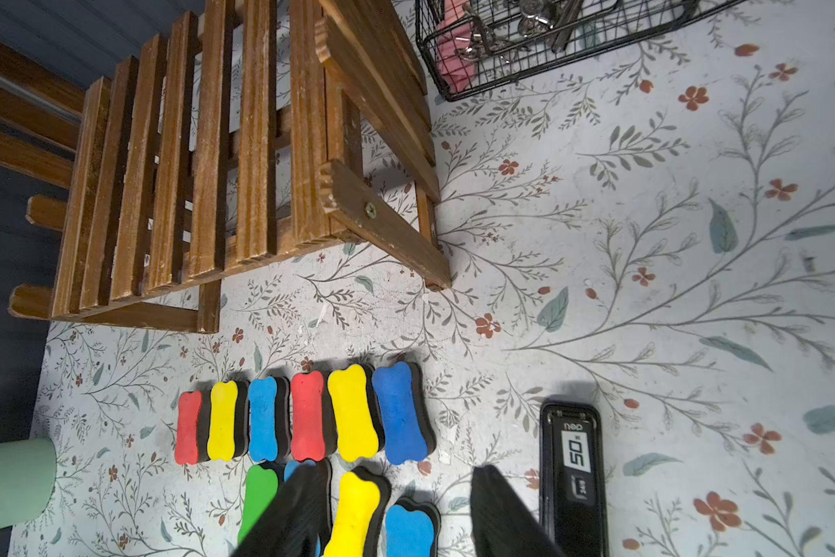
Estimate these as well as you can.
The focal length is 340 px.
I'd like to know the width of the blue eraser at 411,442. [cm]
3.5 centimeters
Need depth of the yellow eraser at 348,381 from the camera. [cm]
29.9 centimeters
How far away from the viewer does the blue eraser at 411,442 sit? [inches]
10.3 inches
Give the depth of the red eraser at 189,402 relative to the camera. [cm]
37.8 centimeters
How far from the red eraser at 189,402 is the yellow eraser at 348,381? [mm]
208 millimeters
